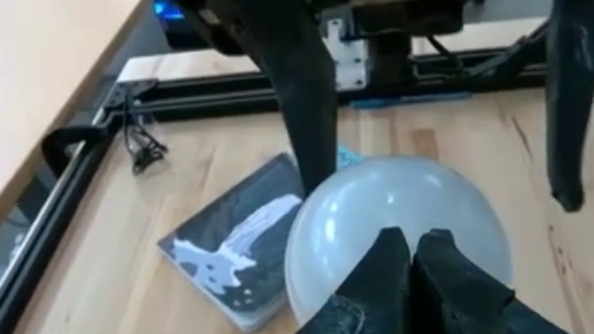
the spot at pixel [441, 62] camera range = 656 mm
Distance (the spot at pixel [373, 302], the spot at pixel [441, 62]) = 630 mm
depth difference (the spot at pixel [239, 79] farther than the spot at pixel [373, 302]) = 651 mm
